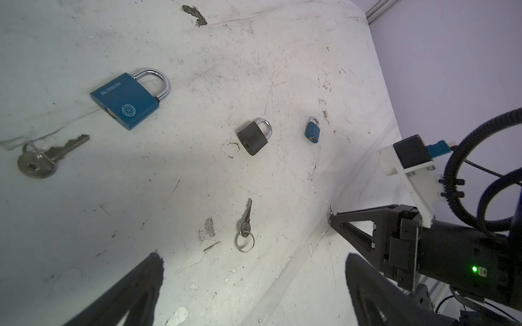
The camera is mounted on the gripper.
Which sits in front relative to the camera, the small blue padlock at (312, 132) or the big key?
big key
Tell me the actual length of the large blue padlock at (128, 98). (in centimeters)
6.5
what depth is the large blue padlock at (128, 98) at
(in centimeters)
16.0
